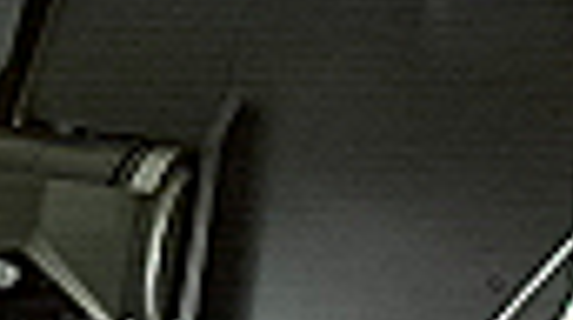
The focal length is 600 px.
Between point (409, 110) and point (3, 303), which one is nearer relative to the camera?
point (3, 303)

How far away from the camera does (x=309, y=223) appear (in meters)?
0.40

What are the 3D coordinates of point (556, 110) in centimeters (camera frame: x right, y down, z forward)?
(16.5, -3.2, 40.3)

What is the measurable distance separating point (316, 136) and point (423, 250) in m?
0.10

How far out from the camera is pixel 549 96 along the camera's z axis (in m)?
0.40

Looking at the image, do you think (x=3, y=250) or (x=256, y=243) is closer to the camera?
(x=3, y=250)

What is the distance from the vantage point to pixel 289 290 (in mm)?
392

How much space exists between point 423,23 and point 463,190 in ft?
0.37

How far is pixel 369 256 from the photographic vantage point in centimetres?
39.6

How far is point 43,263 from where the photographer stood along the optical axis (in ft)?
0.89

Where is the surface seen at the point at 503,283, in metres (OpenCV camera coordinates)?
(0.127, 0.073, 0.391)

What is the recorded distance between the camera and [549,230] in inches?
15.50

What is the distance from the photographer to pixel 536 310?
39.3 centimetres

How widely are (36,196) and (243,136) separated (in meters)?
0.18

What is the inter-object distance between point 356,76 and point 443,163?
3.09 inches

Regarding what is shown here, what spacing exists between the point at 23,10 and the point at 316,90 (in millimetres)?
254

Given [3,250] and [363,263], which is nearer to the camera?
[3,250]

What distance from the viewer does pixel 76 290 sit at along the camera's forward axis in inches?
11.48

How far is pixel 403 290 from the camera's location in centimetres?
39.3

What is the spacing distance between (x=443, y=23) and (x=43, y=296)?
30.2 cm

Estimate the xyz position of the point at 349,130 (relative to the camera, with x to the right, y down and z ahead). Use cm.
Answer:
(4.0, -2.0, 41.0)
